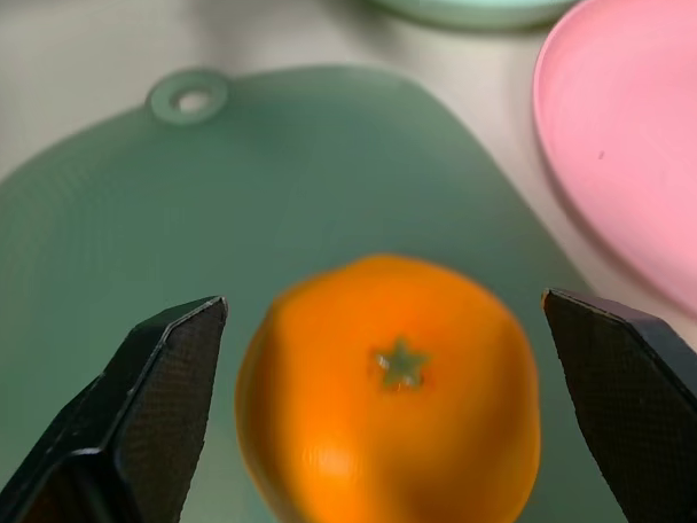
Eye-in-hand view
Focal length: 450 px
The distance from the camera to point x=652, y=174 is 19.9 centimeters.
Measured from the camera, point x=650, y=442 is 6.8 centimeters away.
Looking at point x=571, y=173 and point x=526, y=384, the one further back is point x=571, y=173.
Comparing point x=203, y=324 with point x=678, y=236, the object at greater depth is point x=678, y=236.
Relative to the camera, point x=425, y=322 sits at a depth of 9.9 centimeters.
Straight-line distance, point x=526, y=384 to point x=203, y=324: 6.8 centimeters.
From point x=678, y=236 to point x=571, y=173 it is 4.8 centimeters.
